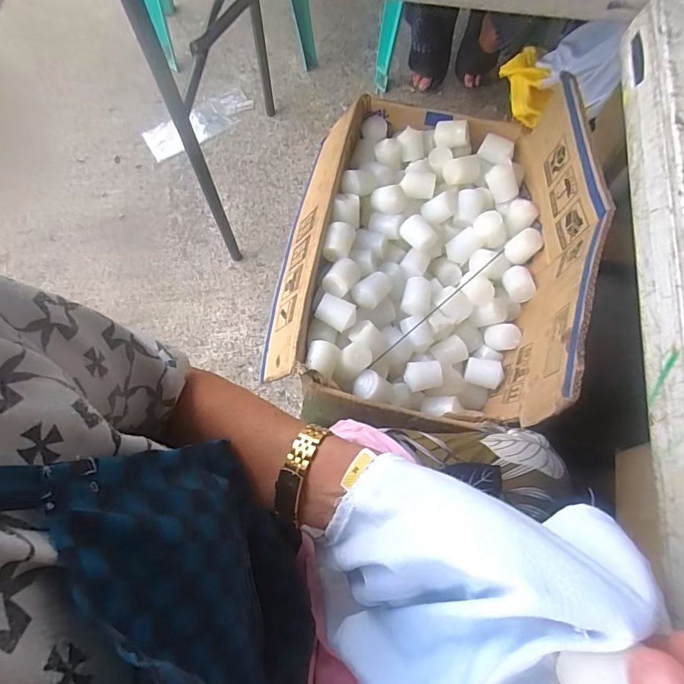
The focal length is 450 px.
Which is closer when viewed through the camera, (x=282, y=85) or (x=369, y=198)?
(x=369, y=198)

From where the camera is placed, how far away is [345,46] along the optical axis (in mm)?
1347

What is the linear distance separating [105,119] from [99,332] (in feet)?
4.597

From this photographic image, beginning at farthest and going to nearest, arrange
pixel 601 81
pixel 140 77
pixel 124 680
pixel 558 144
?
1. pixel 140 77
2. pixel 601 81
3. pixel 558 144
4. pixel 124 680

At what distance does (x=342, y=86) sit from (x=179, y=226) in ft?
2.082

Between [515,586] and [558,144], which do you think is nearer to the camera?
[515,586]

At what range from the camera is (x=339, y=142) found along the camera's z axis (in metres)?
0.649

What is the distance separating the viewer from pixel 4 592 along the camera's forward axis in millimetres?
127

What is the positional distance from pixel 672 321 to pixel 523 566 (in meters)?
0.210

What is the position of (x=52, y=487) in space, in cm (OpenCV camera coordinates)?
(-9.7, 4.9, 14.9)

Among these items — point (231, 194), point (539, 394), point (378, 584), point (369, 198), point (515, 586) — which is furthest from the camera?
point (231, 194)

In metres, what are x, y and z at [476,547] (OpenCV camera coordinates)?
(0.054, 0.083, 0.180)

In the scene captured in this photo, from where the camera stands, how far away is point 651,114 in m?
0.344

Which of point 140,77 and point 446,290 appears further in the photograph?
point 140,77

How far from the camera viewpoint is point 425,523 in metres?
0.196

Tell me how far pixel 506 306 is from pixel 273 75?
1.161 meters

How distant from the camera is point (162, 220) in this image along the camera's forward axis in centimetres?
116.8

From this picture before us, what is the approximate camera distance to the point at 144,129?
49.22 inches

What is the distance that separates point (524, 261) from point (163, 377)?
1.737 feet

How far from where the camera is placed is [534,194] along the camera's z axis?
0.635 m

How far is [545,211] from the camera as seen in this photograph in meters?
0.609

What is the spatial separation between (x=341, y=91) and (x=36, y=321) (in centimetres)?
131.9

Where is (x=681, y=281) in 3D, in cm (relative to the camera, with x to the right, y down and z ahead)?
(21.9, -3.9, 28.8)
